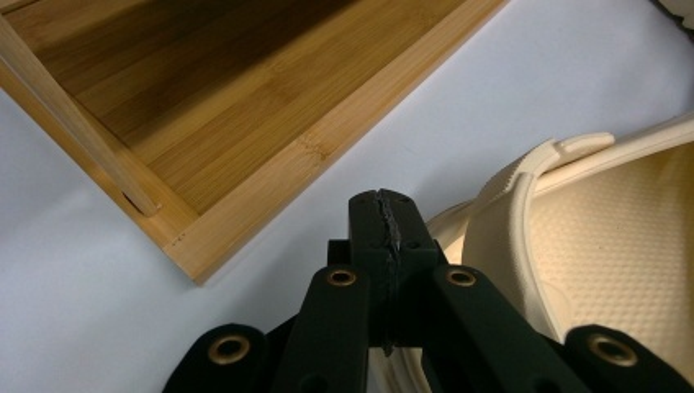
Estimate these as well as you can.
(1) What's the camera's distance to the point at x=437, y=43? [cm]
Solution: About 22.6 cm.
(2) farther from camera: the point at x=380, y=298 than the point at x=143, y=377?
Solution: Nope.
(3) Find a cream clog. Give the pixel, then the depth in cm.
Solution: x=604, y=271, 16.8 cm
